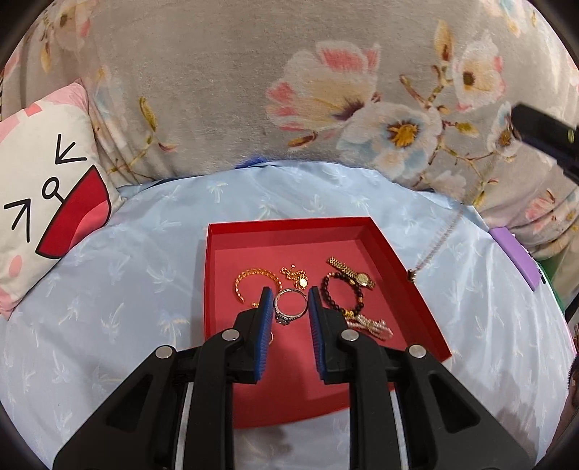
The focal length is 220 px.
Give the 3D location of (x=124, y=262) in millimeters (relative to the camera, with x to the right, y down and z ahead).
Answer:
(-247, 41, 264)

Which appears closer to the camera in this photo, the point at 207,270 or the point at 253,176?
the point at 207,270

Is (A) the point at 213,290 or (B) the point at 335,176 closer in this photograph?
(A) the point at 213,290

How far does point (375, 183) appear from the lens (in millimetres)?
414

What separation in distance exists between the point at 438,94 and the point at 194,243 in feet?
1.626

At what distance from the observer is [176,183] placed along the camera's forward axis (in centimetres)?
39.0

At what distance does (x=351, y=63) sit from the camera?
26.0 centimetres

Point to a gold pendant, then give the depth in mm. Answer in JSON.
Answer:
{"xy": [295, 276], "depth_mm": 294}

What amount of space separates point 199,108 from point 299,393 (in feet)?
1.416

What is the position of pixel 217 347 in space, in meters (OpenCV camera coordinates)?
(-0.026, 0.041, 0.070)

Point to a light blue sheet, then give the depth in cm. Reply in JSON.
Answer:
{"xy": [144, 271], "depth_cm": 26.5}

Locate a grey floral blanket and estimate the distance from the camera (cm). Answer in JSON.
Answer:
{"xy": [290, 91], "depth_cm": 30.5}

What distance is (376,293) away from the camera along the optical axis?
0.288 m

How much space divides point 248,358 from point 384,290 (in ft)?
0.889

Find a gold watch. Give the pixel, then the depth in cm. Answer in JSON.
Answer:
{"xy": [352, 272], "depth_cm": 30.6}

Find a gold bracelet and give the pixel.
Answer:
[249, 280]

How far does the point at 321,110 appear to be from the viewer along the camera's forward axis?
1.097 ft

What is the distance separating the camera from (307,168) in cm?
41.2

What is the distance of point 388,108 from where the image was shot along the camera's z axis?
0.323 meters

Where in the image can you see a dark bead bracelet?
(335, 295)

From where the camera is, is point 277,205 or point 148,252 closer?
point 148,252

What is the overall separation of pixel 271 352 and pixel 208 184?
310 mm

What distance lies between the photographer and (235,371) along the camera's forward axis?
0.065 m
